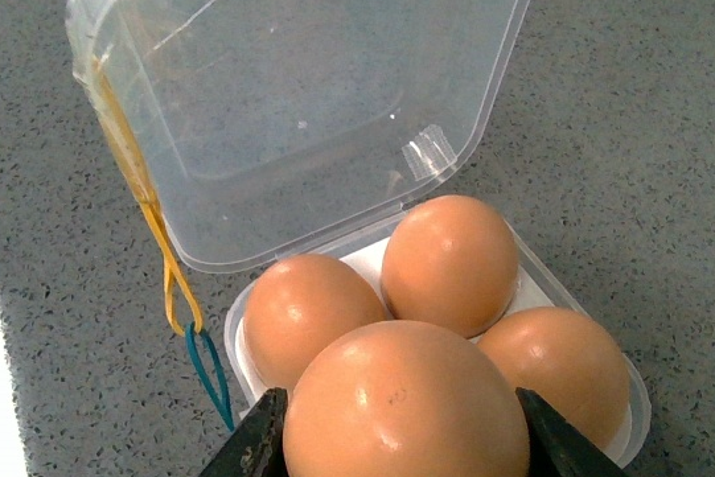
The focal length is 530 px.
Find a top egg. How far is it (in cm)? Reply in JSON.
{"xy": [448, 274], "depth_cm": 14.9}
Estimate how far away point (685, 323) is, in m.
0.195
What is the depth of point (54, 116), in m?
0.280
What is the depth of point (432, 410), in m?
0.077
